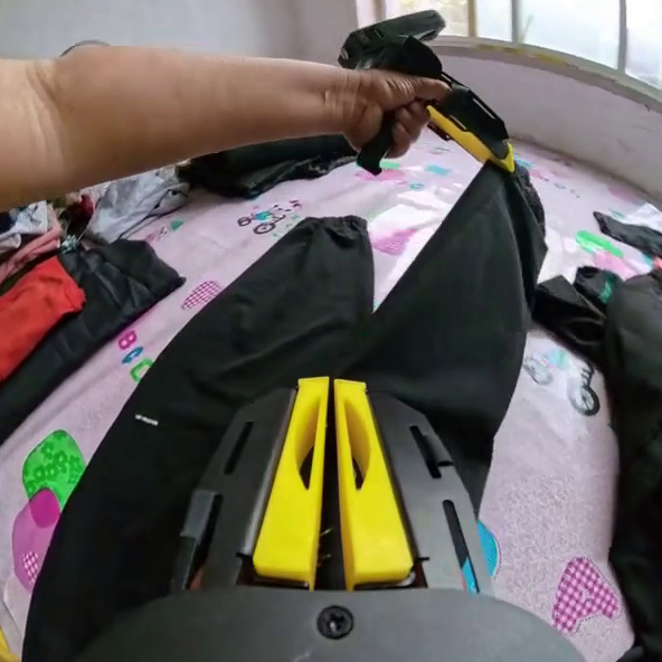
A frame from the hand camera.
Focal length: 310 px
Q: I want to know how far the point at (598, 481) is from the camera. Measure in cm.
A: 26.7 centimeters.
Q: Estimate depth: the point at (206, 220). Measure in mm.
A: 801 millimeters.
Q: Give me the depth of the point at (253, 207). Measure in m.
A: 0.817 meters.
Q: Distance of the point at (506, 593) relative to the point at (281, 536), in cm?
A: 31.8 centimeters.
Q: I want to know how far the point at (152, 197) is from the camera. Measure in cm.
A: 88.8 centimeters.
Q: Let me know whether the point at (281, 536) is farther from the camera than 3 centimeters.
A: Yep.
